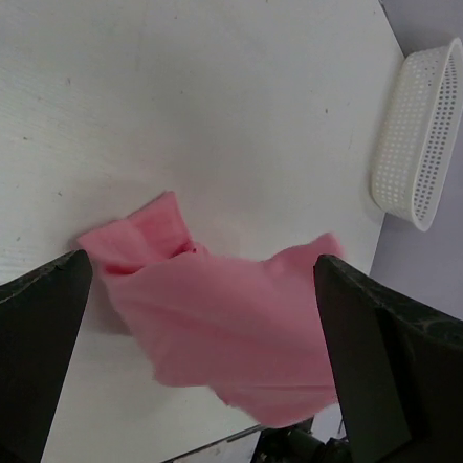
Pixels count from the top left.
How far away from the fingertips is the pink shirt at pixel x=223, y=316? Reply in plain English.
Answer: Roughly 5.1 inches.
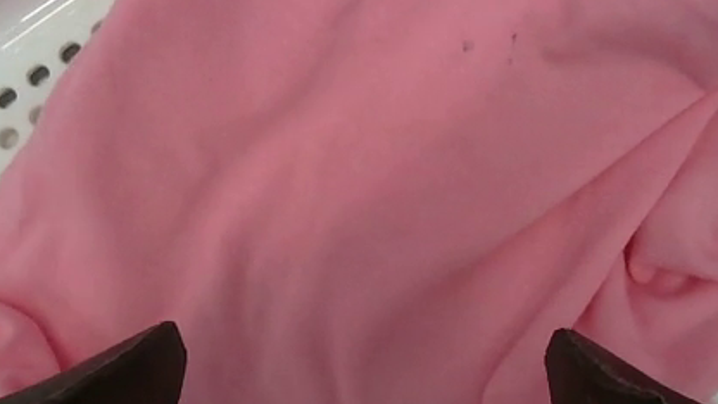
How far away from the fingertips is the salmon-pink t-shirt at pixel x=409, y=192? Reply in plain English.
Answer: Roughly 1.9 inches.
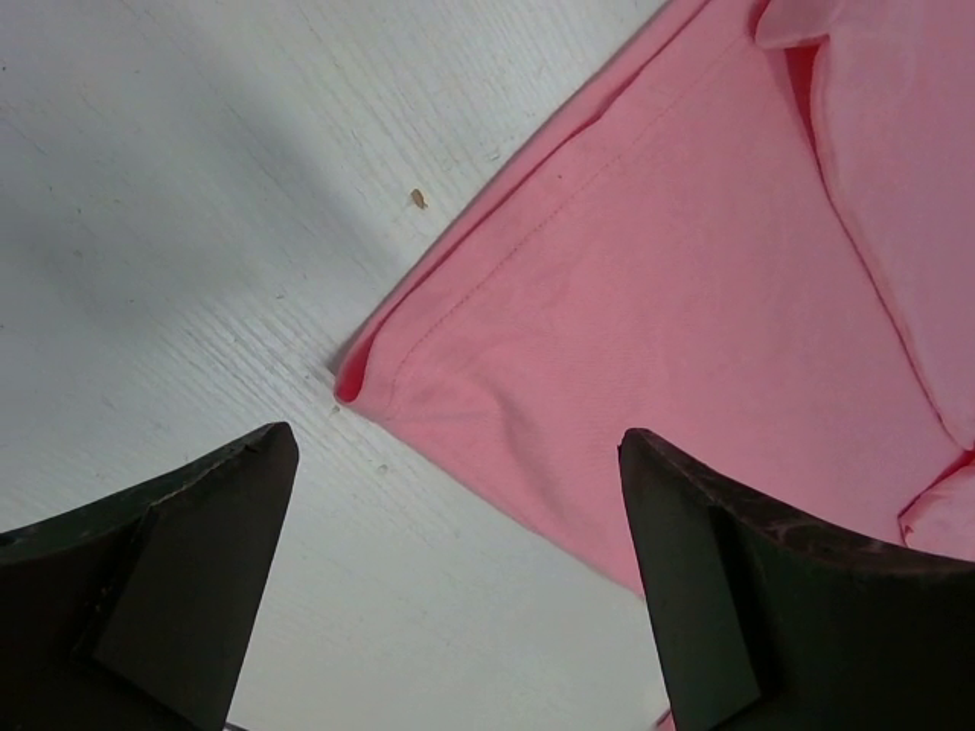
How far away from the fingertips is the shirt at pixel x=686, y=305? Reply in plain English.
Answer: Roughly 6.0 inches.
